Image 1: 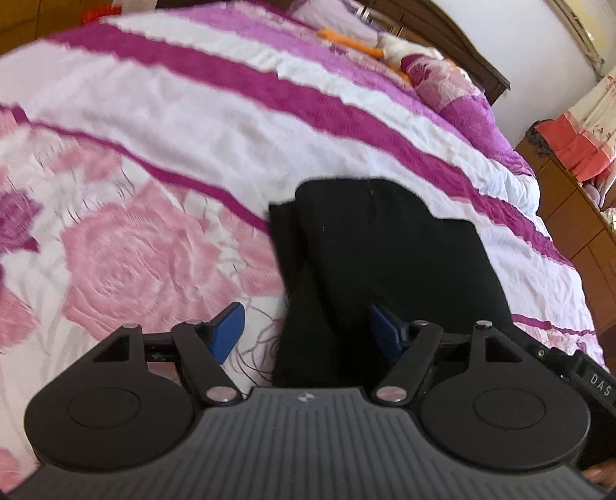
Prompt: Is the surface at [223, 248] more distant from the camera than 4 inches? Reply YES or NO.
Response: YES

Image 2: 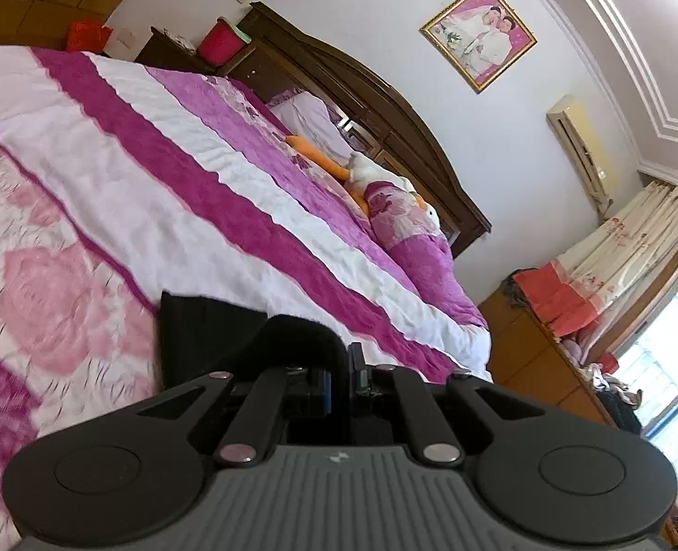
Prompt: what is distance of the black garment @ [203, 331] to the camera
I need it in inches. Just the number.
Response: 12.3

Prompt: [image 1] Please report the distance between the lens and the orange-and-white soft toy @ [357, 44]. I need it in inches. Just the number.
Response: 44.2

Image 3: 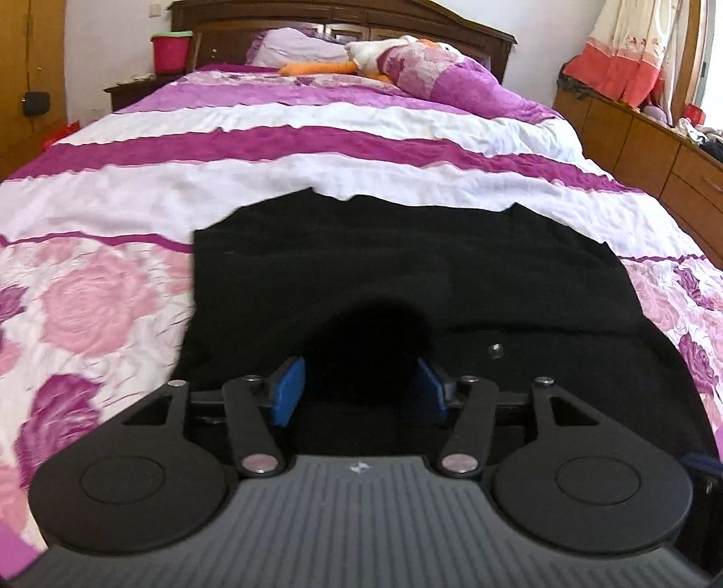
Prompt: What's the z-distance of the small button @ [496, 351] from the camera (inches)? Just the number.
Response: 8.6

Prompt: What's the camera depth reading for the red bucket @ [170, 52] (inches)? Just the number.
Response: 51.2

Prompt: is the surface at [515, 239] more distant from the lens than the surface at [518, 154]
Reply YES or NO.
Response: NO

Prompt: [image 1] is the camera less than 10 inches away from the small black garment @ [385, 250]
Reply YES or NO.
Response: YES

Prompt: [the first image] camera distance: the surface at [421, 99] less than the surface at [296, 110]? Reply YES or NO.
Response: NO

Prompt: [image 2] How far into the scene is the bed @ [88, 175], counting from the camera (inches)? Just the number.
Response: 12.4

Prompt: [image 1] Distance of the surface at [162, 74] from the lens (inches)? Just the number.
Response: 12.0

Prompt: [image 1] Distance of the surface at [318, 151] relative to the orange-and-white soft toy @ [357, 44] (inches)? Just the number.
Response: 46.8

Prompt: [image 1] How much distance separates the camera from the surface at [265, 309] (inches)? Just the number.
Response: 7.0

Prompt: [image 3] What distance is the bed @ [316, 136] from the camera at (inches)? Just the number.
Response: 20.8

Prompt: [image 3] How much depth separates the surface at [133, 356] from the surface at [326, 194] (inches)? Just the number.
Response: 7.0

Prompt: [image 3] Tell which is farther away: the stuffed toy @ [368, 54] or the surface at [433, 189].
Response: stuffed toy @ [368, 54]

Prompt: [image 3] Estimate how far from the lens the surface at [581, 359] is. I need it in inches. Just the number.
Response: 8.6

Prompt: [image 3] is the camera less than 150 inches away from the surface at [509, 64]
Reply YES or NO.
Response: YES

